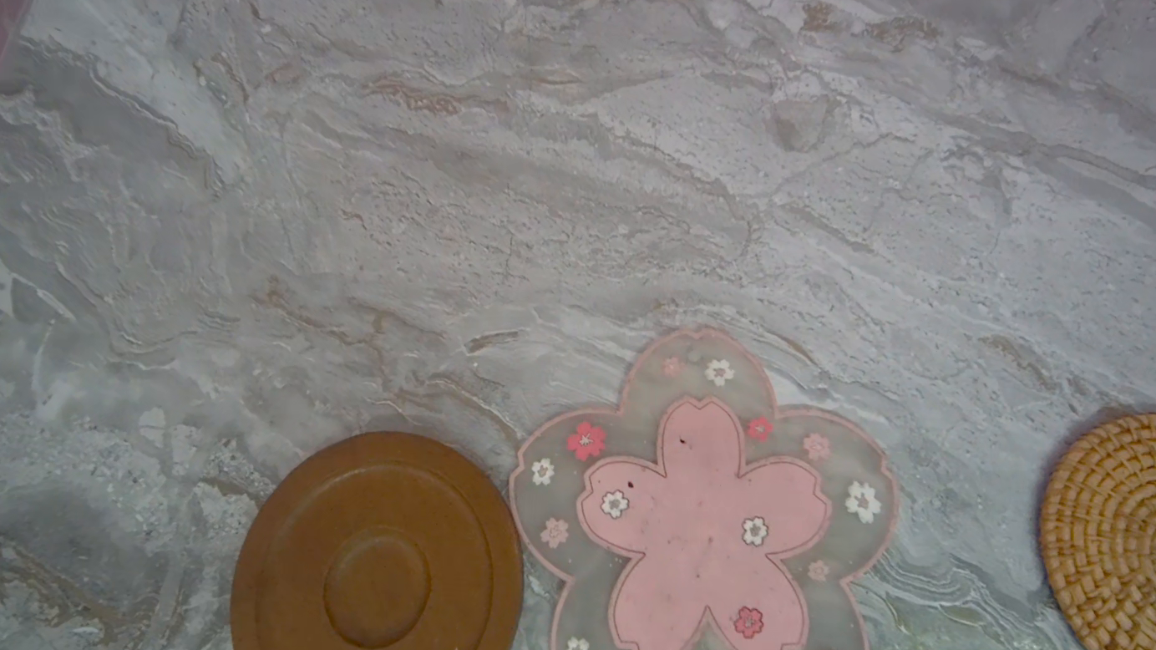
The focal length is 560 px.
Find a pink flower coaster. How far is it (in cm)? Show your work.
Pixel: (702, 539)
Endpoints: (532, 551), (895, 514)
Size in pixels = √((895 - 532)² + (551 - 514)²) = 365 px
Actual size ≈ 14.7 cm
Distance from the camera = focal length × actual size / size in pixels = 560 × 14.7 / 365 = 22.6 cm
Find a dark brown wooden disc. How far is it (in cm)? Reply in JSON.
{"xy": [377, 590], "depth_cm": 21.6}
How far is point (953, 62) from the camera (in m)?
0.285
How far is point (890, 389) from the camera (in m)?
0.241
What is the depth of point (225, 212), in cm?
26.7
